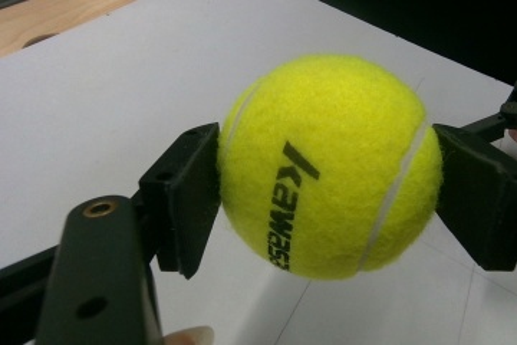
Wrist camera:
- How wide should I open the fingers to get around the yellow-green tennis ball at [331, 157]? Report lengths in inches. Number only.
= 2.5
